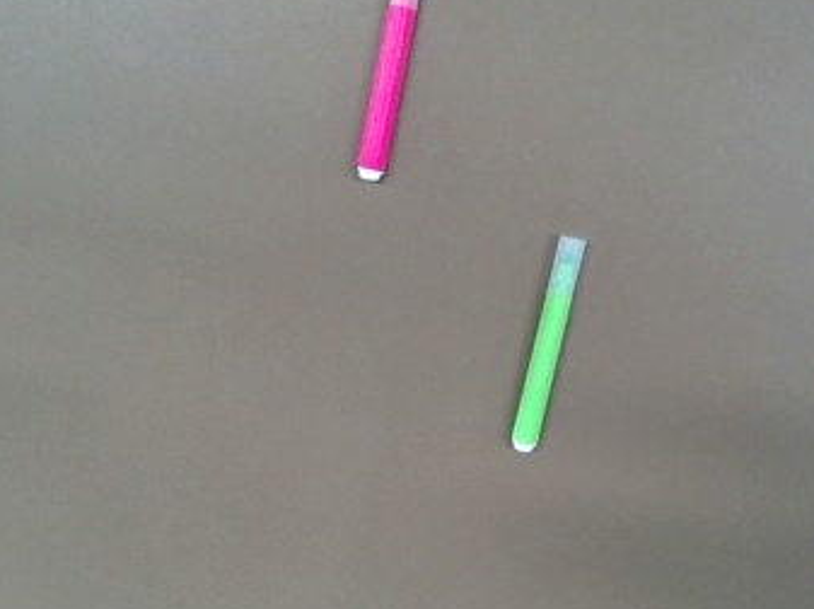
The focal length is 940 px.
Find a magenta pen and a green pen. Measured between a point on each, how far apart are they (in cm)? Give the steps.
Magenta pen: at (399, 35), depth: about 52.7 cm
Green pen: at (571, 247), depth: about 54.5 cm
Gap across the image: about 15.5 cm
Depth gap = 54.5 - 52.7 = 1.8 cm
Distance = sqrt(gap across the image^2 + depth gap^2) = sqrt(15.5^2 + 1.8^2) = 15.6 cm
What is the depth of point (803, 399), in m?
0.56
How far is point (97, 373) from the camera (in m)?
0.57
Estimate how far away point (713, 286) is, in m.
0.55
